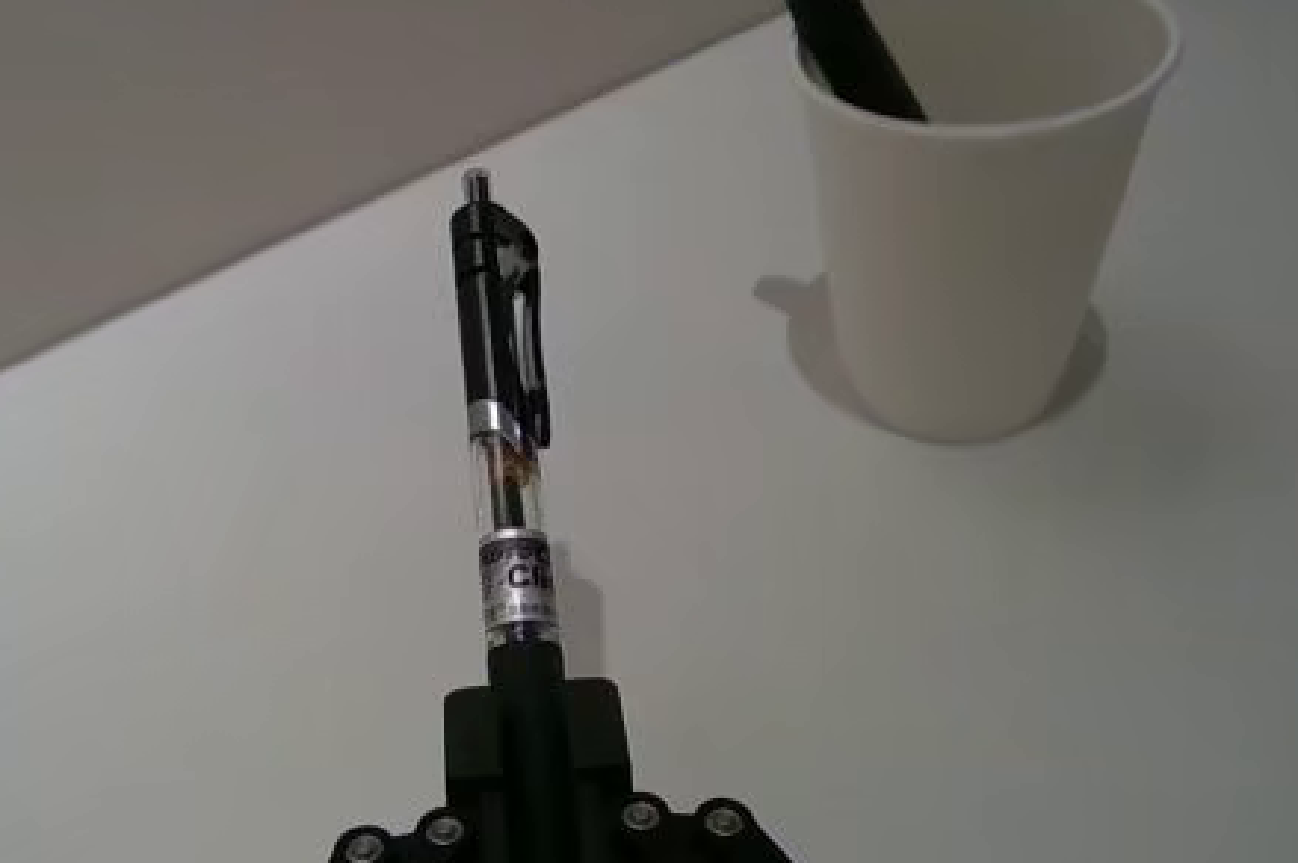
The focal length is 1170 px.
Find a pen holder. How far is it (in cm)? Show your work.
Position in the image: (974, 196)
Endpoints: (811, 134), (1106, 238)
Size in the image = √((1106 - 811)² + (238 - 134)²) = 313 px
Actual size ≈ 7.6 cm
Depth = focal length · actual size / size in the image = 1170 · 7.6 / 313 = 28.4 cm
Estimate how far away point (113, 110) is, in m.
0.421
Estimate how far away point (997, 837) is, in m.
0.238
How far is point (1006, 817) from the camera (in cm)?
24.1
